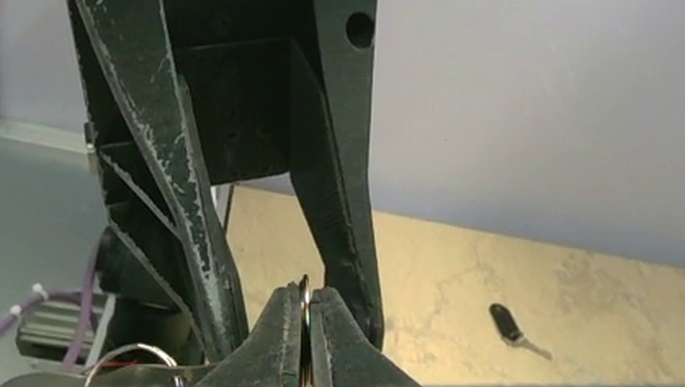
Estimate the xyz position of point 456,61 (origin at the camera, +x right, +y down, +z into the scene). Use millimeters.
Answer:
(125, -146, 777)

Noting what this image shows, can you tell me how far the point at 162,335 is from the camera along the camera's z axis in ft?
1.81

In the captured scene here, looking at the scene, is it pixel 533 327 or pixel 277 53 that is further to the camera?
pixel 533 327

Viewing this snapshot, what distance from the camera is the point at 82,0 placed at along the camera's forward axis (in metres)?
0.16

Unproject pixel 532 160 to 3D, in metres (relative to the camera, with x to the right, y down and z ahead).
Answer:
(0.225, -0.040, 0.852)

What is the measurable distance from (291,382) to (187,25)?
0.402 ft

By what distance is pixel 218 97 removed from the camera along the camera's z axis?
204mm

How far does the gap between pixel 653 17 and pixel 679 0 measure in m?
0.03

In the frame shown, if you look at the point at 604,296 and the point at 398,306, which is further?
the point at 604,296

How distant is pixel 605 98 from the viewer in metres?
0.81

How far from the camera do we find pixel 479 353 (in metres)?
0.70

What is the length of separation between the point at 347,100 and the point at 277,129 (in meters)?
0.05

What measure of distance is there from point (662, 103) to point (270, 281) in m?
0.49

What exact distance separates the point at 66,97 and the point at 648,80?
0.66 metres

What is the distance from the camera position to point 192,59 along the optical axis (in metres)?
0.20

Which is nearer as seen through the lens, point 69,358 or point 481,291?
point 69,358

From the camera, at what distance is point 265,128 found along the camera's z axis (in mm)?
216

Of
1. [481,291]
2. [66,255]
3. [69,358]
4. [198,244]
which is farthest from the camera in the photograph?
[481,291]

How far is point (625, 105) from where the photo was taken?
0.82 metres

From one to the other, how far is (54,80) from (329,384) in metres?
0.77

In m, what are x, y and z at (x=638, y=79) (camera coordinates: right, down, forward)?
(0.331, -0.129, 0.798)

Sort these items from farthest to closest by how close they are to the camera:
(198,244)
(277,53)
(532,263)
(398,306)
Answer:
1. (532,263)
2. (398,306)
3. (277,53)
4. (198,244)

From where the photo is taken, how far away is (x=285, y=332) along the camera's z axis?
0.373ft
